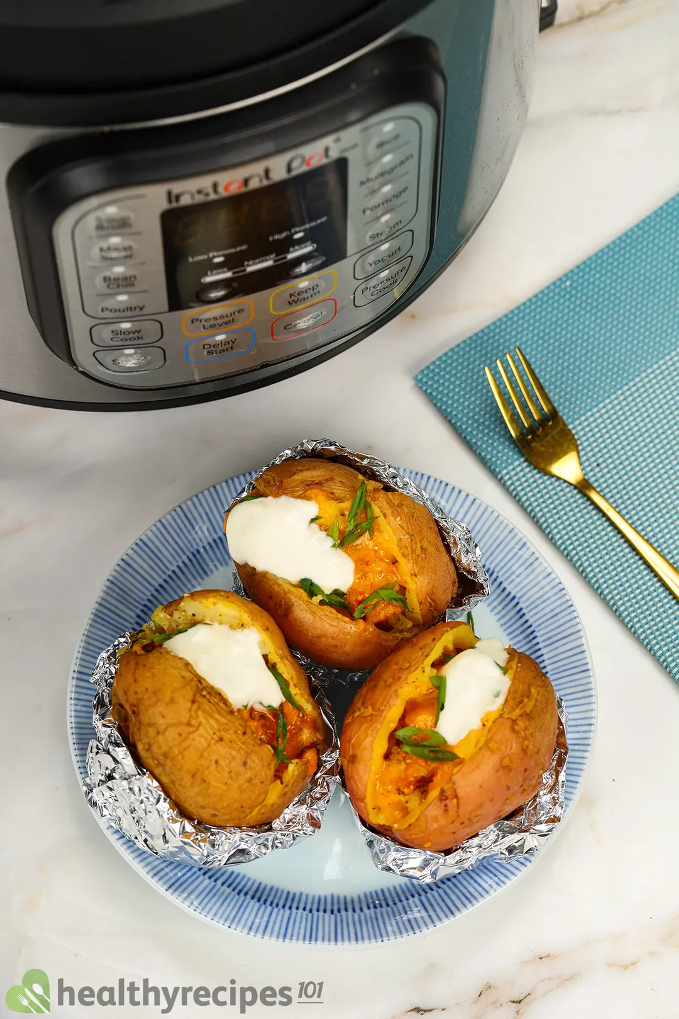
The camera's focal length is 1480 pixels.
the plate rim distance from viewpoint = 74 cm
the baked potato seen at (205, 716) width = 9 cm
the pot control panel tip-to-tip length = 16 cm
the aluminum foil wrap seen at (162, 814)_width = 11 cm
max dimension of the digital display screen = 8 cm
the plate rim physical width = 26 cm
